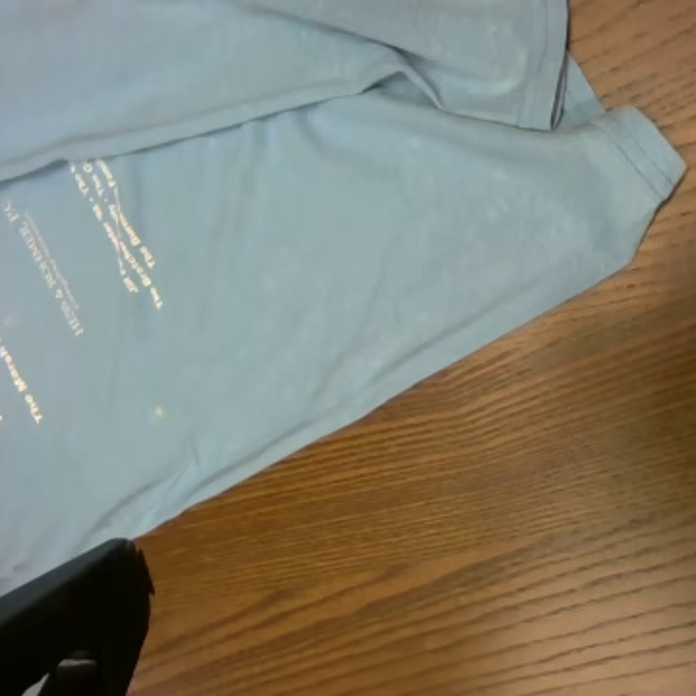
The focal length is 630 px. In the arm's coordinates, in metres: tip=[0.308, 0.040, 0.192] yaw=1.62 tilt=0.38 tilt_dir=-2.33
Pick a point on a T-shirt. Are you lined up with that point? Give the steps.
T-shirt: at (207, 263)
Where the gripper would land: (561, 356)
Error right in the image ≈ -0.186 m
Error up in the image ≈ 0.039 m
Image right, in the arm's axes = (cos(yaw), sin(yaw)) = (cos(1.62), sin(1.62)) = (-0.049, 0.999)
Image up, in the arm's axes = (-sin(yaw), cos(yaw)) = (-0.999, -0.049)
Move = error right * image right + error up * image up = -0.186 * (-0.049, 0.999) + 0.039 * (-0.999, -0.049) = (-0.030, -0.188) m
Goal = tip + move = (0.308, 0.040) + (-0.030, -0.188) = (0.278, -0.148) m
Distance to move = sqrt((-0.030)^2 + (-0.188)^2) = 0.190 m
Lined up (within 0.02 m)? 0.190 >= 0.02, so no
